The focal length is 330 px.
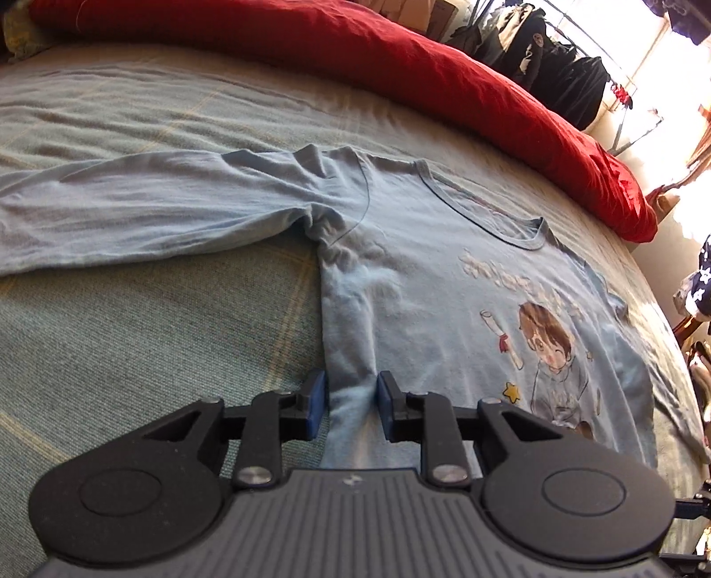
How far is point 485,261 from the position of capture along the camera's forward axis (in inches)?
10.72

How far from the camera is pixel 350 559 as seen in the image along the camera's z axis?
0.040 m

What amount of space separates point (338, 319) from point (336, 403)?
0.049 metres

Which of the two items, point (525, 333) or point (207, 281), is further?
point (525, 333)

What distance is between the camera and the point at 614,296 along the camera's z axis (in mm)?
370

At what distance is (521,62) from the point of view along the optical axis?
3.362 feet

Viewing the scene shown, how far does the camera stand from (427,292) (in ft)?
0.714

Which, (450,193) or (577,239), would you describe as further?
(577,239)

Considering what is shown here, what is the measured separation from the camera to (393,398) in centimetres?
10.8

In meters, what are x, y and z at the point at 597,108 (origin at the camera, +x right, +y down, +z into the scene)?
(1.294, -1.007, 1.159)

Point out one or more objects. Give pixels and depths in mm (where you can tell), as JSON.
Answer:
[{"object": "rack", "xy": [583, 30]}, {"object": "grey-green bed sheet", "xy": [133, 334], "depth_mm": 128}]

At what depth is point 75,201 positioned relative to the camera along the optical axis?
149 millimetres

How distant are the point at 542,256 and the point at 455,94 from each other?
1.184 feet

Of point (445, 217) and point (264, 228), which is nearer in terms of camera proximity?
point (264, 228)

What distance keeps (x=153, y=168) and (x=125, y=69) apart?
0.313 meters

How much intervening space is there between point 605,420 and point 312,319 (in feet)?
0.867

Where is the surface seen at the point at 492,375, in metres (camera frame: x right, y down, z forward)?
(0.089, 0.048, 0.193)

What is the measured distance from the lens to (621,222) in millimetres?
696
